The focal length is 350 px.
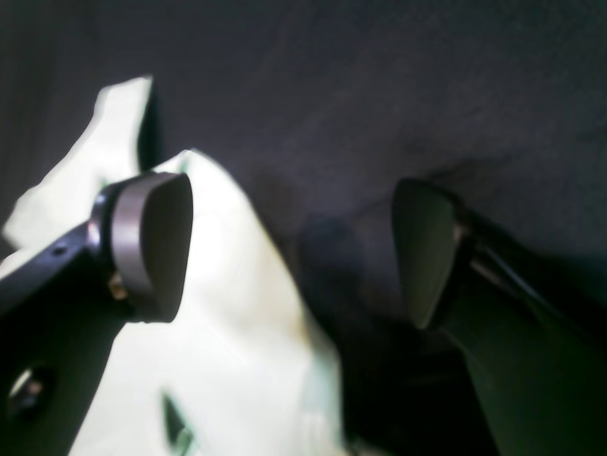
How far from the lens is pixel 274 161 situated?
0.181 m

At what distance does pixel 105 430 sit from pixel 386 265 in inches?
9.14

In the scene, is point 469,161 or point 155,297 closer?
point 155,297

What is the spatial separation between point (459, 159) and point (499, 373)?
3.74 inches

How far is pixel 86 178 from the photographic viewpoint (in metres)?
0.245

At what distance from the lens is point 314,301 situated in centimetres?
17.0

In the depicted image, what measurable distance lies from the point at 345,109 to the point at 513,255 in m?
0.113

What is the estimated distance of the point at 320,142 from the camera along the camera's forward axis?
0.170m

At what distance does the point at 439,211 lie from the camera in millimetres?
82

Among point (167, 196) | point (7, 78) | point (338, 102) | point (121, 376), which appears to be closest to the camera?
point (167, 196)

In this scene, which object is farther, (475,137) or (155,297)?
(475,137)

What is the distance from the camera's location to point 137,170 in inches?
8.76

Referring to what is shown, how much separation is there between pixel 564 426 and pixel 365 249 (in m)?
0.106

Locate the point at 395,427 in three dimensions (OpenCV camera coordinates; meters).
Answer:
(0.040, 0.087, 0.152)

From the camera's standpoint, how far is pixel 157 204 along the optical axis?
8.0cm

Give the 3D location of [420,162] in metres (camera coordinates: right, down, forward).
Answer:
(0.049, -0.028, 0.149)

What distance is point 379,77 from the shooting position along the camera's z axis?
0.513ft

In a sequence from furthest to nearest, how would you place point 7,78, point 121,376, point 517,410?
point 7,78, point 121,376, point 517,410

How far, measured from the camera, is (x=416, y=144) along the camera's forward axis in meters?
0.149

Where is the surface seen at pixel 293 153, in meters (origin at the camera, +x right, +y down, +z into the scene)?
(-0.006, -0.038, 0.176)

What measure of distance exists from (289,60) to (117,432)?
0.858 feet

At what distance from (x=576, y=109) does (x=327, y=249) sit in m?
0.107

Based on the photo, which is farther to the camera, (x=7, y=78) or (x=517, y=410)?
(x=7, y=78)
